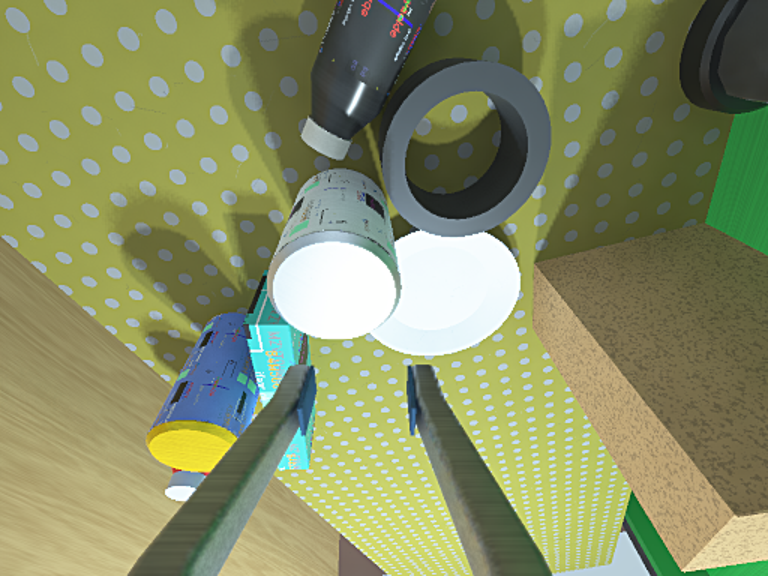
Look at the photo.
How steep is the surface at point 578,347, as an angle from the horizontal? 90°
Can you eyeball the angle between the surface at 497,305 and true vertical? 64°
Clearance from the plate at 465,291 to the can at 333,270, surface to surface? 0.4 cm
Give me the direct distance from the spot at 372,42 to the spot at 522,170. 11.4 cm
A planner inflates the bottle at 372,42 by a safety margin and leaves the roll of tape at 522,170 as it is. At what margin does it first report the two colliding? 0.5 cm
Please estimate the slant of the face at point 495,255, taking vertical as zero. 64°
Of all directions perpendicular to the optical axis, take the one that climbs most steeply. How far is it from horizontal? 36°
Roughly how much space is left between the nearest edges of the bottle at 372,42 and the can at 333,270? 1.2 cm
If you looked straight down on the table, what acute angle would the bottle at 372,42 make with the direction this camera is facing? 35°
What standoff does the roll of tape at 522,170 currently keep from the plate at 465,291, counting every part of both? 0.6 cm
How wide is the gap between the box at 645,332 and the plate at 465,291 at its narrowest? 1.9 cm
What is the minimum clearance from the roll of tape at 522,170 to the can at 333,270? 0.8 cm
